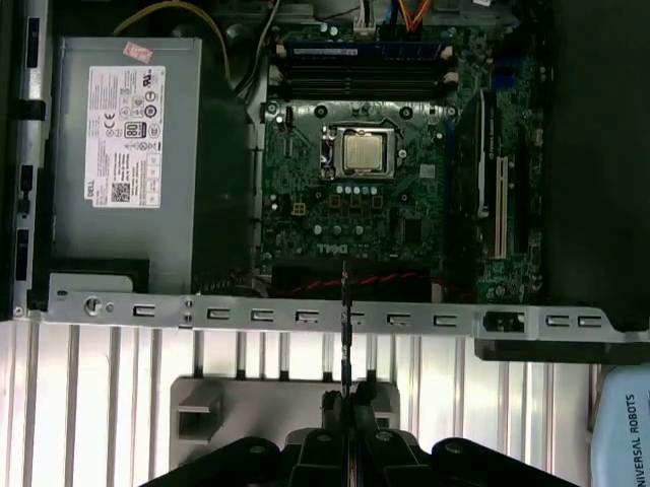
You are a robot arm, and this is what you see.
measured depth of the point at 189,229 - 8.4in
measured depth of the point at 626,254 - 9.6in
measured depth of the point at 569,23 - 12.4in
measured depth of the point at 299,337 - 14.4in
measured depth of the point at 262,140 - 14.4in
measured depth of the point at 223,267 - 10.7in
